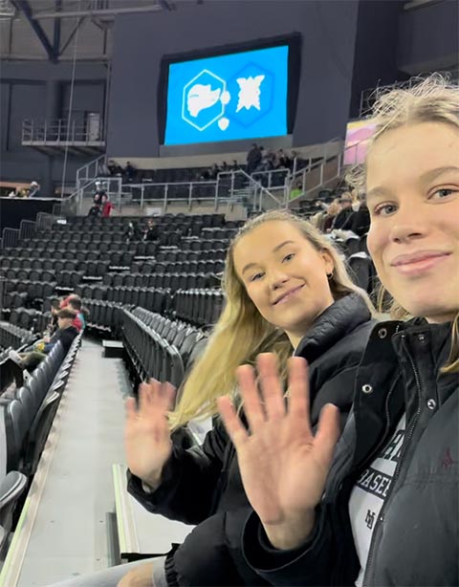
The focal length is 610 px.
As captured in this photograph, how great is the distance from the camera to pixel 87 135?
1444cm

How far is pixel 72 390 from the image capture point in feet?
12.0

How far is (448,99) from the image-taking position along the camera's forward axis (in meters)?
0.59

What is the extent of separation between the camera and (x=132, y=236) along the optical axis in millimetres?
9781

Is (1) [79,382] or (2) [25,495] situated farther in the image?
(1) [79,382]

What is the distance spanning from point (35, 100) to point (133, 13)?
3765 millimetres

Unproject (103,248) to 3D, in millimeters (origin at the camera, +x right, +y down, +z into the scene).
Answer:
(-1944, -702, 9461)

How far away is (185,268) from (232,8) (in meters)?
6.67

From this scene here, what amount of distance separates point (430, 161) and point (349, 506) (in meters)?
0.35

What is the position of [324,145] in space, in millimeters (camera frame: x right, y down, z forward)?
(1579, -2452, 10156)

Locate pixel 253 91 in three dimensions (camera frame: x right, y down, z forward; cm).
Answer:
(43, -357, 1080)

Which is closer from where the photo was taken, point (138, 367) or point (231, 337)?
point (231, 337)

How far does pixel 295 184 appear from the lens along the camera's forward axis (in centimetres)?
930

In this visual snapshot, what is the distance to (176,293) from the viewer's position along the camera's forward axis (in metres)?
6.03

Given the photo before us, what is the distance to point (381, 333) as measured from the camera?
2.03ft

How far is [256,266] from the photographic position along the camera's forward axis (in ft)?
3.37

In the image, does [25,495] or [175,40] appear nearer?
[25,495]

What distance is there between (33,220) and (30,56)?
5.12 metres

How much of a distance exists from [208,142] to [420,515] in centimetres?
1177

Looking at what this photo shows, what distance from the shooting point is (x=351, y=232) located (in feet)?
12.5

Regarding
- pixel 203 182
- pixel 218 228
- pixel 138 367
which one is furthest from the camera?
pixel 203 182

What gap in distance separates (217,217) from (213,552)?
339 inches

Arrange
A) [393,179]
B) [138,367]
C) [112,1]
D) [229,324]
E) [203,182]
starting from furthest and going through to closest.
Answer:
[112,1] > [203,182] > [138,367] > [229,324] > [393,179]
